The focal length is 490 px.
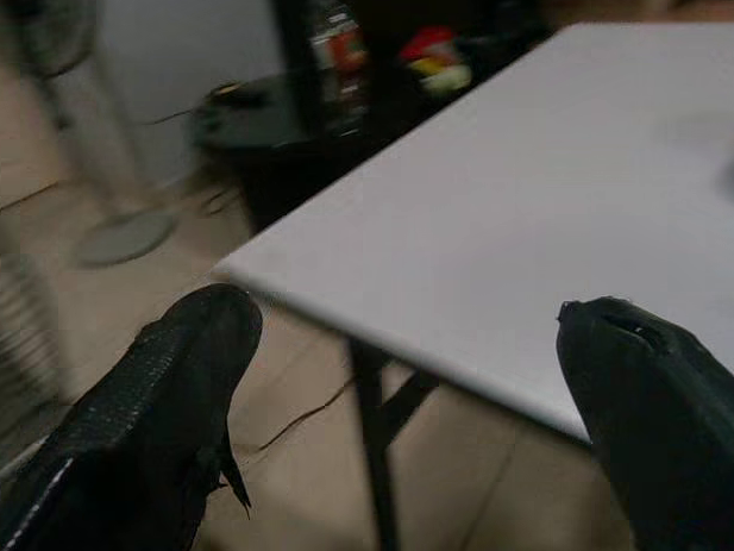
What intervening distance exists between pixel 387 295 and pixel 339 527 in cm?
64.5

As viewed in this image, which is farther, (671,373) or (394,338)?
(394,338)

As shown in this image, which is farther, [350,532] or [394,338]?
[350,532]

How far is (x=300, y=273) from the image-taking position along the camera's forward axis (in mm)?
382

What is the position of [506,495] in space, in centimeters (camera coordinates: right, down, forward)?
(24.7, 39.1, 86.1)

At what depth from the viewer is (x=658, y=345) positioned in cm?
7.4

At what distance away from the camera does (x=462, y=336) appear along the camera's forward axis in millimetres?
302

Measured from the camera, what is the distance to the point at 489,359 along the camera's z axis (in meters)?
0.282

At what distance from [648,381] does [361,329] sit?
0.259m

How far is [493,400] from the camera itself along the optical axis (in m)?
0.269

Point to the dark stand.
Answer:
[261, 118]

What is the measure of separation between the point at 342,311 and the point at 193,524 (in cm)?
27.0

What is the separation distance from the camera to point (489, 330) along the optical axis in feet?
0.991

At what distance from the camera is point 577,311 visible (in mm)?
96

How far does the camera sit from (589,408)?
3.55 inches

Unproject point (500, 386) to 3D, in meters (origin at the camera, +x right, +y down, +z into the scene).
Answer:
(0.074, 0.061, 0.268)

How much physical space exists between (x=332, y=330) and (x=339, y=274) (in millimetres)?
48

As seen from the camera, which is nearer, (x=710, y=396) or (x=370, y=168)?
(x=710, y=396)
